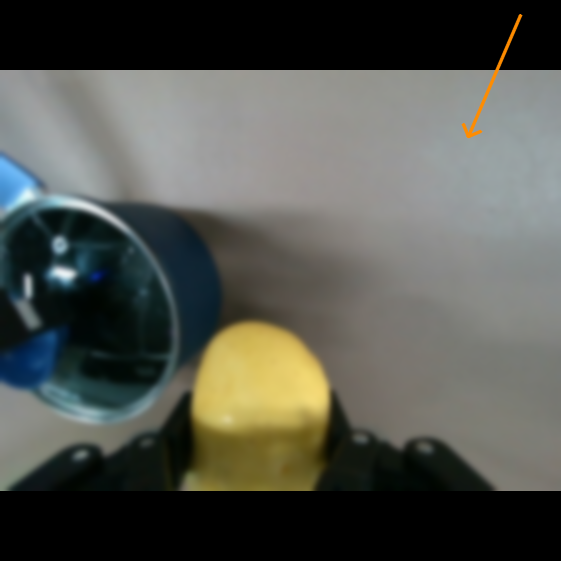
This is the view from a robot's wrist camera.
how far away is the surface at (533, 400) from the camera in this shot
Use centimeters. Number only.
25.9
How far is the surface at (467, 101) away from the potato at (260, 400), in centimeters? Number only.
23.6
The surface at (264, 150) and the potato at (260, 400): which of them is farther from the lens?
surface at (264, 150)
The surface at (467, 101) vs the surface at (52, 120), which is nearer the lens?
surface at (467, 101)
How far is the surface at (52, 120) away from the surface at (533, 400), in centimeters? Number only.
47.1
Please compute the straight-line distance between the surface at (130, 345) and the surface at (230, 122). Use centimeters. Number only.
19.6
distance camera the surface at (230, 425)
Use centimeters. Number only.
11.3
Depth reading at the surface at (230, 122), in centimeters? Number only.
26.8
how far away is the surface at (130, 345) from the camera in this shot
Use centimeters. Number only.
27.1
